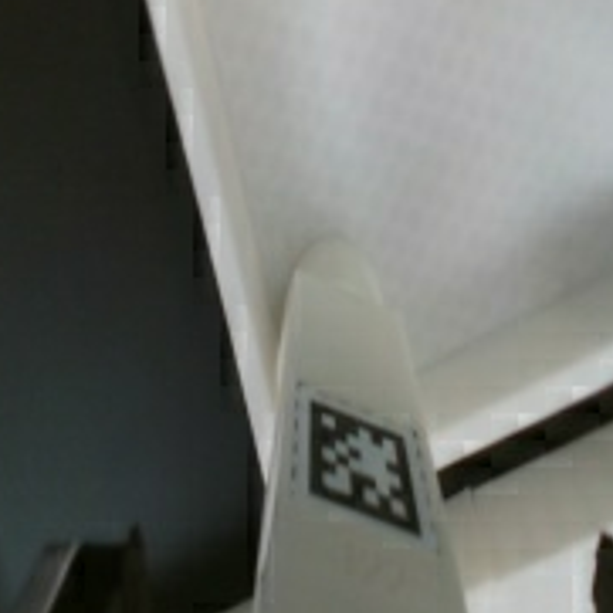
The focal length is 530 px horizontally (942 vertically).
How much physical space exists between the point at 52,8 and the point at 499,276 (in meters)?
0.15

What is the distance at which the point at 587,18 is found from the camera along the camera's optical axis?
6.20 inches

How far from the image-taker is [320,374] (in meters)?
0.12

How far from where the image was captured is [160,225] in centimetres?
17.7

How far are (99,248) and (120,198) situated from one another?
0.49 inches

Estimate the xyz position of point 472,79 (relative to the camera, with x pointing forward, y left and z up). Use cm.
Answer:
(16.2, -5.1, 3.9)

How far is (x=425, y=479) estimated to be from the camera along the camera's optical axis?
10.3 centimetres

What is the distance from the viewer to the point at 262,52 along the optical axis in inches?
6.39

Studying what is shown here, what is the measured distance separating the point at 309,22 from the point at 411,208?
0.05 meters

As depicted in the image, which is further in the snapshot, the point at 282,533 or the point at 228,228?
the point at 228,228

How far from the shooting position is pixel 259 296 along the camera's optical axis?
0.17 m

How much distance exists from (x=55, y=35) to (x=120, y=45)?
0.02 m

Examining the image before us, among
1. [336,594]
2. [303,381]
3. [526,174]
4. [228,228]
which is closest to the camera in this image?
[336,594]

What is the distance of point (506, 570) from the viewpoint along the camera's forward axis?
16.8 centimetres

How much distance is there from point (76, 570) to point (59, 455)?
128 millimetres

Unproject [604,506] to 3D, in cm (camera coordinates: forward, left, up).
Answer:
(16.7, -9.5, -3.6)

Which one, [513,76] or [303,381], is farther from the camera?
[513,76]

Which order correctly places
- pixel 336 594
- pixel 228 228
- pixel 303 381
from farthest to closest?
pixel 228 228 > pixel 303 381 > pixel 336 594

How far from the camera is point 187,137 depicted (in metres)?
0.14

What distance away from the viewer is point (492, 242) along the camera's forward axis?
17.2cm

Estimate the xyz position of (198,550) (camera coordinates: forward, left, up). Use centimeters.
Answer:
(20.1, 4.0, -5.1)

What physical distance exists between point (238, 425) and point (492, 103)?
0.342 feet

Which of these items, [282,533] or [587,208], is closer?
[282,533]
